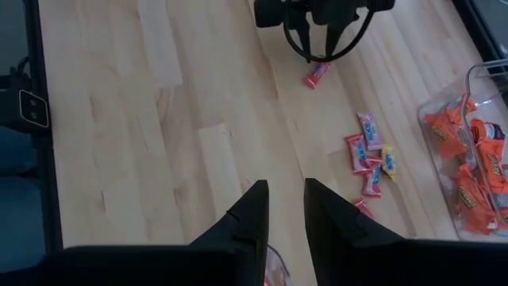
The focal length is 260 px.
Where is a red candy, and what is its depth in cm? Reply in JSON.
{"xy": [311, 79], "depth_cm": 41.7}
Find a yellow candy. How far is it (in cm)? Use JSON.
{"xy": [386, 153], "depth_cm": 39.0}
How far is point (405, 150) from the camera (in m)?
0.406
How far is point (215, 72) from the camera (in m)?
0.411
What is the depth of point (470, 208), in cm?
35.4
